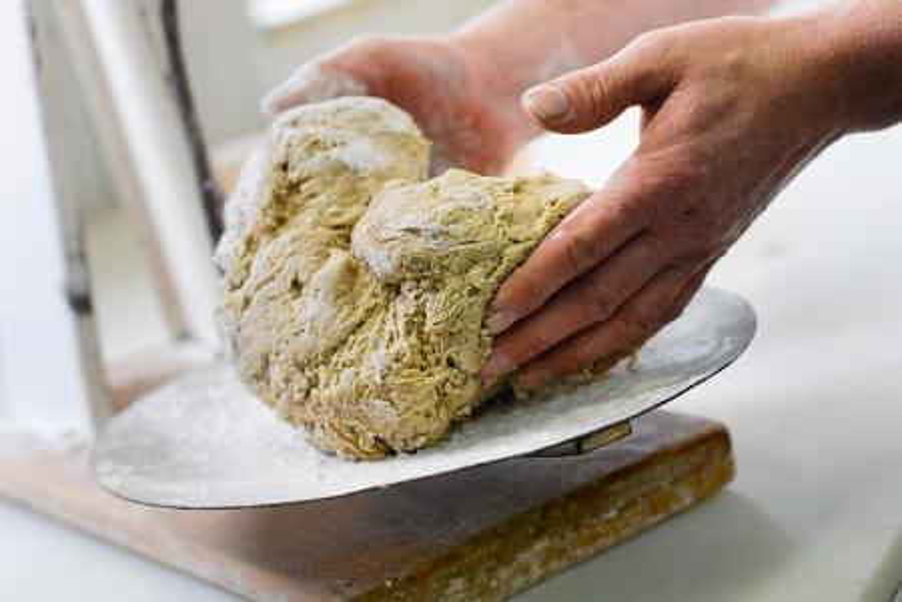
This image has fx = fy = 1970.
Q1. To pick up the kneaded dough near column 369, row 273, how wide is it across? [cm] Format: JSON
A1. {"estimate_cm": 14}

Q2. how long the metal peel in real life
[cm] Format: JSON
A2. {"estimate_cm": 28}

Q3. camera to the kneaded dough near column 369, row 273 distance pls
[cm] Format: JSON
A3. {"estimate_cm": 84}

